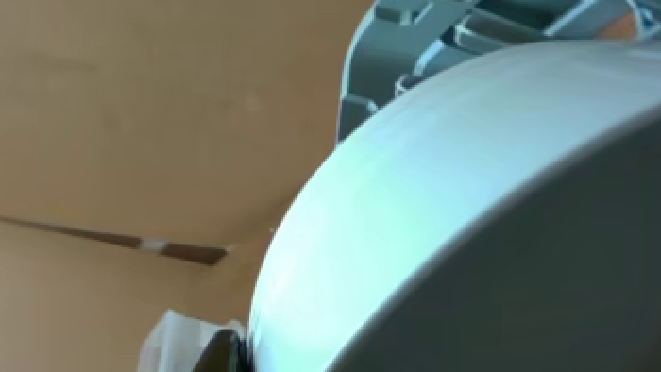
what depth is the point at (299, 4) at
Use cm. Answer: 42.7
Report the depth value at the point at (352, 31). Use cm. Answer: 45.2
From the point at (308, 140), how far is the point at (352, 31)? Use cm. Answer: 19.7
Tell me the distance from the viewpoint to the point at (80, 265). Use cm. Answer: 121.8
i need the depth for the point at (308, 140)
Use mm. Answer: 632
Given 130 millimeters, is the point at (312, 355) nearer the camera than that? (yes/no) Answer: yes
